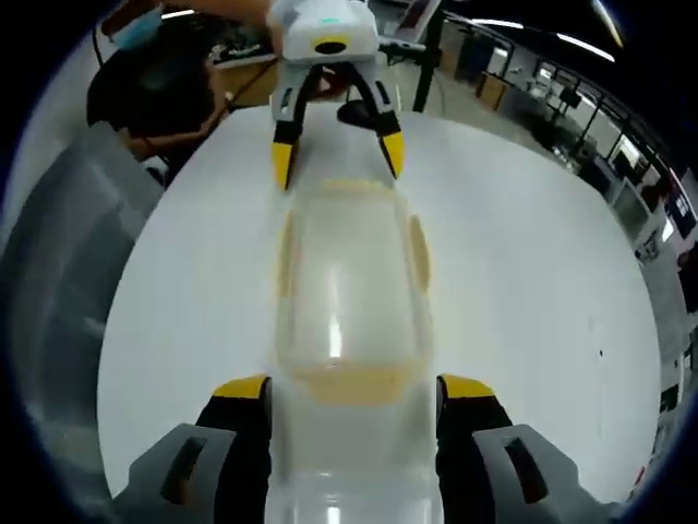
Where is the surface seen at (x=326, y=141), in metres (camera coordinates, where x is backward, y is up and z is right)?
(-0.289, 0.179, -0.038)

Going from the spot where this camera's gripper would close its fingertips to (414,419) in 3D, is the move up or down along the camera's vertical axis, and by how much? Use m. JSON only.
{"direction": "down", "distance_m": 0.048}

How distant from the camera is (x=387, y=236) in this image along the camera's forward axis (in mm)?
207

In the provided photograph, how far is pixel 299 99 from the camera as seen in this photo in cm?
16.9

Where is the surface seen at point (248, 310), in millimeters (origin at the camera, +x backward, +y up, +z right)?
(-160, -32, -80)

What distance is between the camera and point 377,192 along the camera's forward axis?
23.7 centimetres

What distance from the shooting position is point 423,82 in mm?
495

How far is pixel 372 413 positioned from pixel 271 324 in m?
0.094

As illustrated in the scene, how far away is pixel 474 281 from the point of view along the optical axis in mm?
190

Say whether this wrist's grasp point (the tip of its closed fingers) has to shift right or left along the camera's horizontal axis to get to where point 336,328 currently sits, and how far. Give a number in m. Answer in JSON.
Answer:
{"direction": "left", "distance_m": 0.023}

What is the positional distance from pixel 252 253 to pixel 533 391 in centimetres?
28.2

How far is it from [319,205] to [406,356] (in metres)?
0.157

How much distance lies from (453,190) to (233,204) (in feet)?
0.834

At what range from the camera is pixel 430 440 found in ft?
0.397

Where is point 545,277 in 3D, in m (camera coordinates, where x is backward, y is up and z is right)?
(-0.203, -0.011, 0.227)

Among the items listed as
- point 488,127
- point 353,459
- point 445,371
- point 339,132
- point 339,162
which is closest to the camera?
point 353,459

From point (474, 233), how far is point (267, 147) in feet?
0.938

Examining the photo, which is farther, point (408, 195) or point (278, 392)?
point (408, 195)

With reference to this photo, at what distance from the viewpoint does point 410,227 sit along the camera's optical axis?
21.4cm

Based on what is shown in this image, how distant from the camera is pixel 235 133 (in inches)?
11.82

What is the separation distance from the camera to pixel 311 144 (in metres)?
0.281

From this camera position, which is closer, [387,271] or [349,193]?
[387,271]

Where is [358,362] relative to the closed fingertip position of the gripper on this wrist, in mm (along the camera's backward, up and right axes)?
(-21, -9, -8)

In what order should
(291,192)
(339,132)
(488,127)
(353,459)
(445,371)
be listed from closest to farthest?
(353,459) → (445,371) → (291,192) → (339,132) → (488,127)

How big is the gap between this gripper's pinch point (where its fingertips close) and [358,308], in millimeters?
50

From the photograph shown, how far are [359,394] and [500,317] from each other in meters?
0.138

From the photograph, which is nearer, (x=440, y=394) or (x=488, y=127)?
(x=440, y=394)
